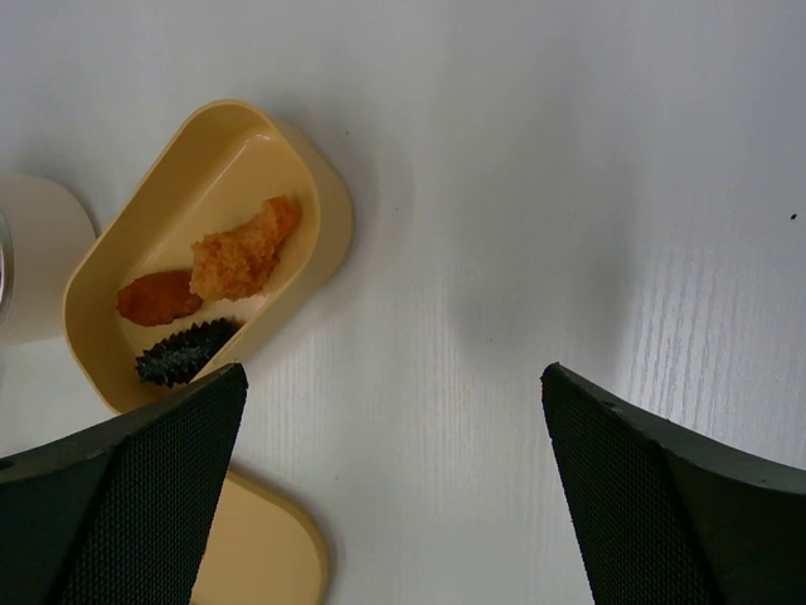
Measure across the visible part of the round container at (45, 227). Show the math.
Actual span ≈ 10.2 cm
Edges: (47, 180), (47, 337)
Apparent span = 337 - 180 = 157 px
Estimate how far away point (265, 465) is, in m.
0.300
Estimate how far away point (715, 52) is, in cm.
20.3
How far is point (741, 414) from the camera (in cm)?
21.0
